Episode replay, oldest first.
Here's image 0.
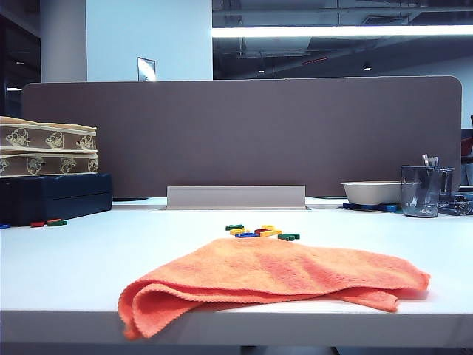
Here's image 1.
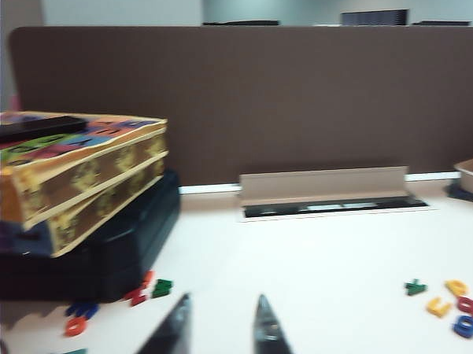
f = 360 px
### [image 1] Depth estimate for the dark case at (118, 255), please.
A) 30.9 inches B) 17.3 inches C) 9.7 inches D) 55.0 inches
B

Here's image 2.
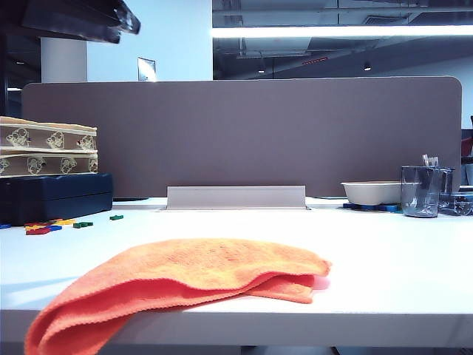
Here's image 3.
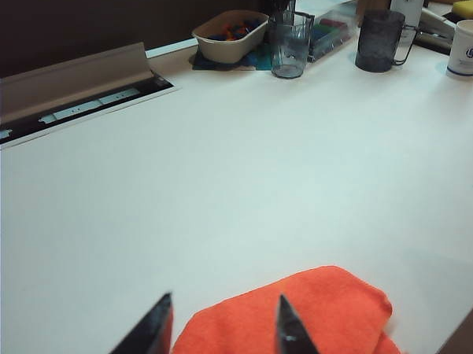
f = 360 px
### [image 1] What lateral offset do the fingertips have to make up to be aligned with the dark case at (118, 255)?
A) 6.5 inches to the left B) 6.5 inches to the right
A

